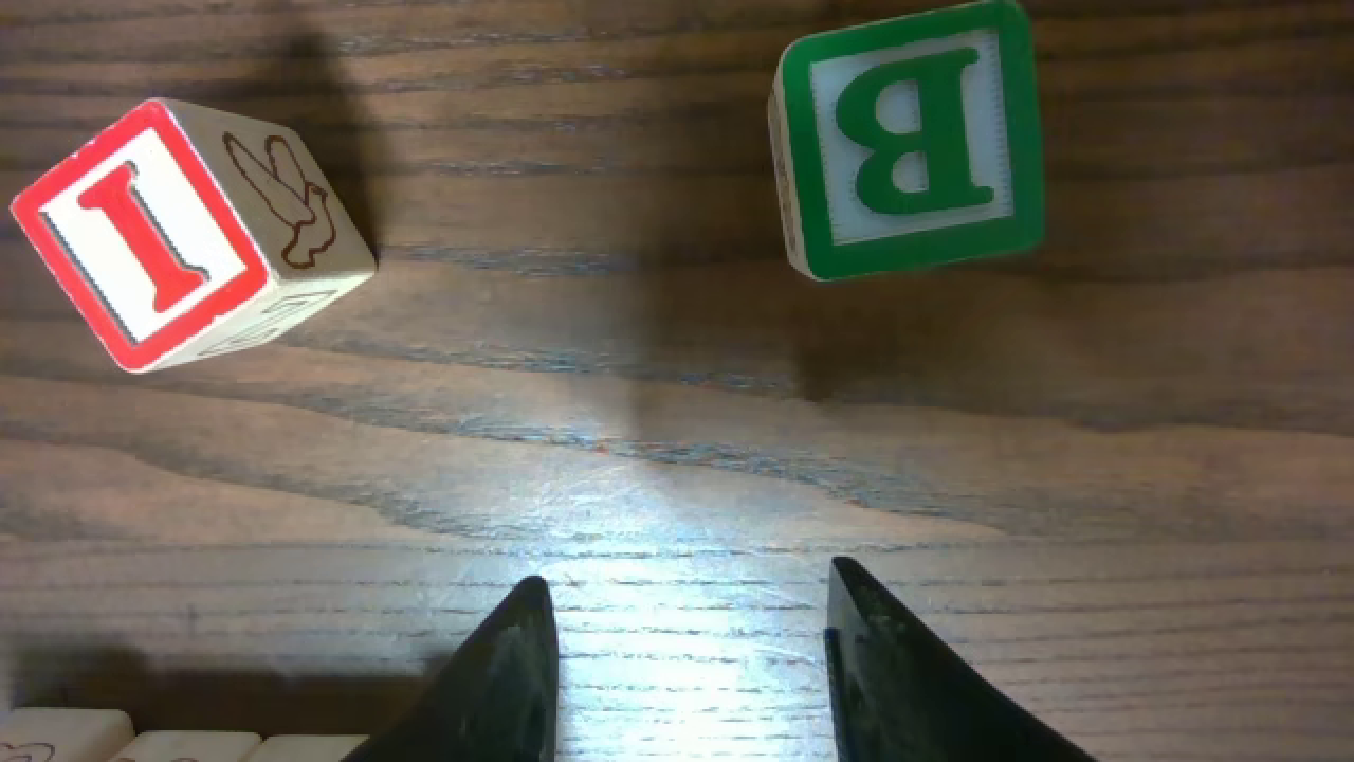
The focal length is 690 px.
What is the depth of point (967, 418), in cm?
12.2
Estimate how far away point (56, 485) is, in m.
0.140
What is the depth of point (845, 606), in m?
0.088
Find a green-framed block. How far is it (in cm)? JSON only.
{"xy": [904, 98], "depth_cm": 8.5}
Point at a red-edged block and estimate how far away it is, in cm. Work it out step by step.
Position in the image: (185, 223)
Endpoints: (78, 308), (309, 154)
Size in pixels = √((309 − 78)² + (308 − 154)²) = 278 px
Physical size ≈ 4.2 cm
Depth = focal length × physical size / size in pixels = 690 × 4.2 / 278 = 10.4 cm
